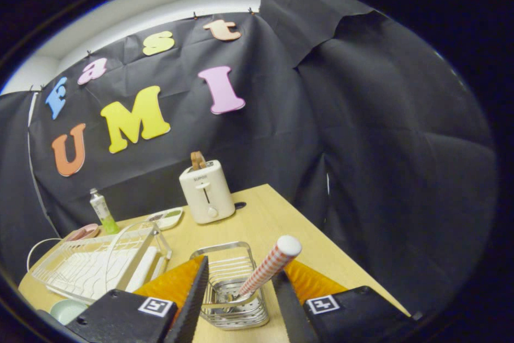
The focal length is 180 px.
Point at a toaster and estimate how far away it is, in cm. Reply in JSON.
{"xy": [203, 182], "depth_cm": 44.7}
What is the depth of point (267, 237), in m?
0.360
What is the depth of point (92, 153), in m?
0.673
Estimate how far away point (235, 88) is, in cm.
72.5
